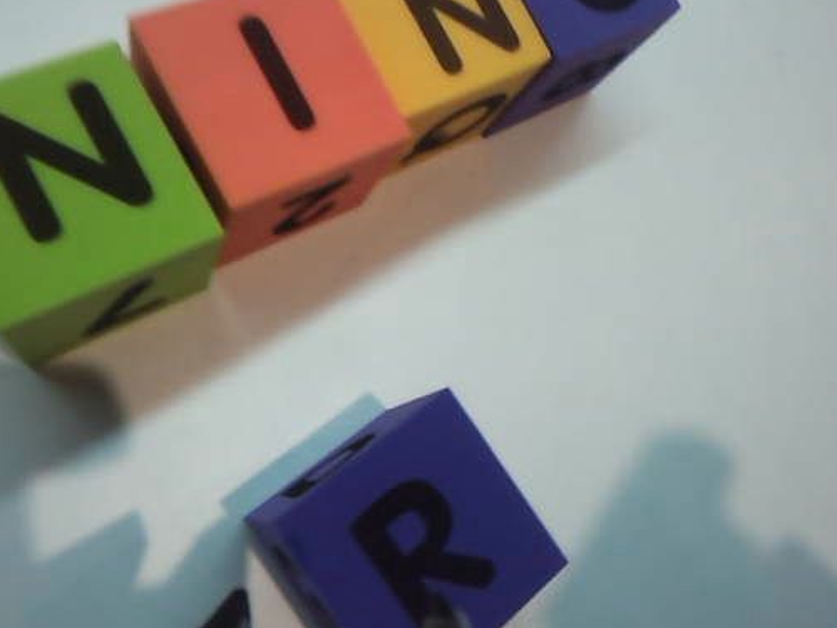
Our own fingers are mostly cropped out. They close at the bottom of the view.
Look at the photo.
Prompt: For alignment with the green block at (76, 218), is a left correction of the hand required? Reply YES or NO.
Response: YES

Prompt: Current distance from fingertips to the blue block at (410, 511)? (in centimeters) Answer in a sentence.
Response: Measured at the fingertips, my distance to the blue block at (410, 511) is 7.6 cm.

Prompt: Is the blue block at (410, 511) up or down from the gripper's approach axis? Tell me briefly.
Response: It's down.

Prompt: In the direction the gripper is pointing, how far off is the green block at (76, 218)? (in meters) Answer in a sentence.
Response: The gripper's remaining advance to be level with the green block at (76, 218) is 0.085 m.

